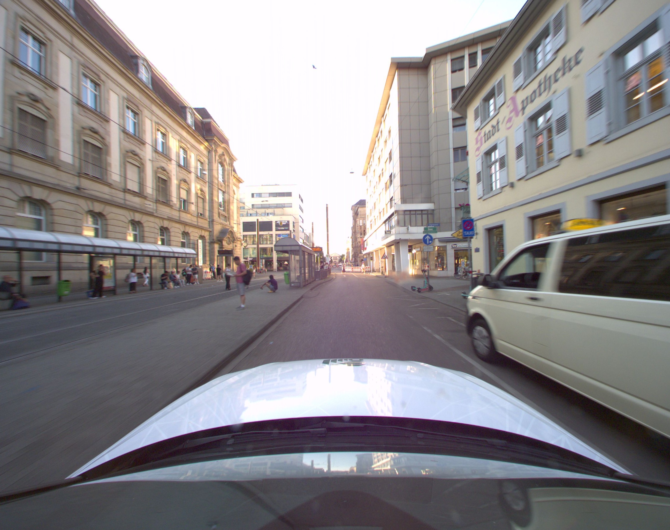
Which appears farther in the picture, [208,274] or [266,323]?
[208,274]

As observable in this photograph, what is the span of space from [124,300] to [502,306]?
15074 mm

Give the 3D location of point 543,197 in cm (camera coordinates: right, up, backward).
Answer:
(710, 229, -875)

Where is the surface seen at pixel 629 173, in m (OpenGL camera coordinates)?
(7.16, 2.18, -6.19)

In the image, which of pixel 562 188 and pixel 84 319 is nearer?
pixel 84 319

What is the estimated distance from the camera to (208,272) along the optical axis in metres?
30.9

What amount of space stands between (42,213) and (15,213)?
5.73 ft

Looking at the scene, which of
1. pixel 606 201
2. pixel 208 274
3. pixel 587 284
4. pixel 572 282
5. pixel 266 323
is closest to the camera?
pixel 587 284

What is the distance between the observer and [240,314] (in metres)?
6.97

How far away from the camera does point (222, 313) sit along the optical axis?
23.6ft

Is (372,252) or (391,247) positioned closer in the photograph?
(391,247)

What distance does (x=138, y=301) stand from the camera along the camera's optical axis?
11.3m

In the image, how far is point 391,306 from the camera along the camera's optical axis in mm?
9180

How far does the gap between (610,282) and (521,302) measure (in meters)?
1.10

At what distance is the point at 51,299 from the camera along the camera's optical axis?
41.6 feet

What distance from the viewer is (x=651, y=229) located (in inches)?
78.5

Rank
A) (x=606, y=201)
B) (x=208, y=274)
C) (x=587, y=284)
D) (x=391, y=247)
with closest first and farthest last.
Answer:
(x=587, y=284)
(x=606, y=201)
(x=208, y=274)
(x=391, y=247)

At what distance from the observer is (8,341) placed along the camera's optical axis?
16.8ft

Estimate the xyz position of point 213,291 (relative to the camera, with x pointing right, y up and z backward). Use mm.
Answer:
(-7871, -1691, -15666)

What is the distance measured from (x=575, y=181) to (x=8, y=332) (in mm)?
15479

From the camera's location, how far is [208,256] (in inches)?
1268

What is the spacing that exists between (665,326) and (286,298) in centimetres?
997

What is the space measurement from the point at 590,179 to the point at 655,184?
142cm
